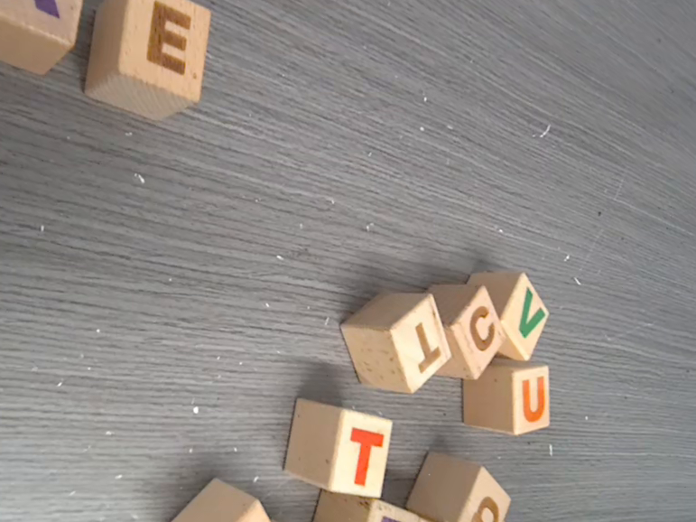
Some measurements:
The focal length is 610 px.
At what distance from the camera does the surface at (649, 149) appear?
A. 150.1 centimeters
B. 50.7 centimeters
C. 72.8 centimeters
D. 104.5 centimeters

B

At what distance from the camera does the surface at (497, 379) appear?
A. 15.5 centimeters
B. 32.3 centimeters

B

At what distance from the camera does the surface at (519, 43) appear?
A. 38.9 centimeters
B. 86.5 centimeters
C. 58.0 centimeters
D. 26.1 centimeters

A

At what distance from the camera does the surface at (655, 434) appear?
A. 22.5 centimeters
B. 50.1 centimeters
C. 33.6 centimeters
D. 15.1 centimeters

B

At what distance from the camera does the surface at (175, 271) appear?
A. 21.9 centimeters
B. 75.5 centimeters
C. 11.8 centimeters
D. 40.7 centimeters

A

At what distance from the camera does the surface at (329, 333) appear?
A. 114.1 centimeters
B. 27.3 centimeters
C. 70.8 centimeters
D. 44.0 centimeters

B

